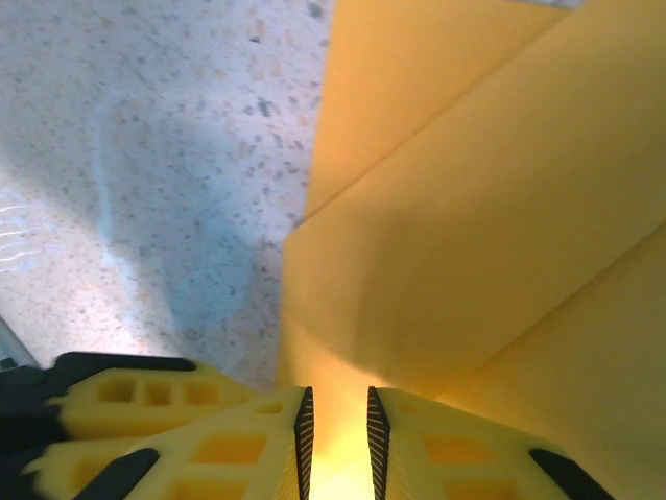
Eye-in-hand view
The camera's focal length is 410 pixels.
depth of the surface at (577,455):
7.7 cm
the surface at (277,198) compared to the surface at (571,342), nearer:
the surface at (571,342)
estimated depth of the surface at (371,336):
10.1 cm
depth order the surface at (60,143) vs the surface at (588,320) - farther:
the surface at (60,143)
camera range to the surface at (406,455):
6.0 cm
